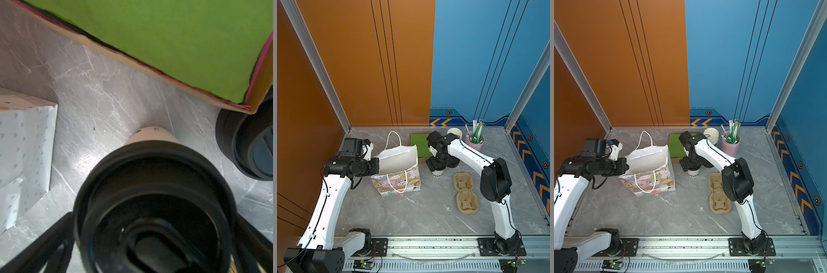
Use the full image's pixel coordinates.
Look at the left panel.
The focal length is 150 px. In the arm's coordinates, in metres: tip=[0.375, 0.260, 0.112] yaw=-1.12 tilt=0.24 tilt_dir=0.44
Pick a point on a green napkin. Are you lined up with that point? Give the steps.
Green napkin: at (162, 40)
Where the gripper would land: (152, 157)
Gap right in the picture ≈ 0.008 m
Gap up in the picture ≈ 0.112 m
Picture right, in the arm's axes = (cos(yaw), sin(yaw)) = (cos(-1.12), sin(-1.12)) = (0.436, -0.900)
Picture up, in the arm's axes = (-sin(yaw), cos(yaw)) = (0.900, 0.436)
Move = gap right × picture right + gap up × picture up = 0.008 × (0.436, -0.900) + 0.112 × (0.900, 0.436) = (0.104, 0.042) m
Target = tip + move = (0.375, 0.260) + (0.104, 0.042) = (0.479, 0.302) m
Length of the move = √(0.104² + 0.042²) = 0.112 m
Lined up (within 0.02 m)? 0.112 ≥ 0.02, so no
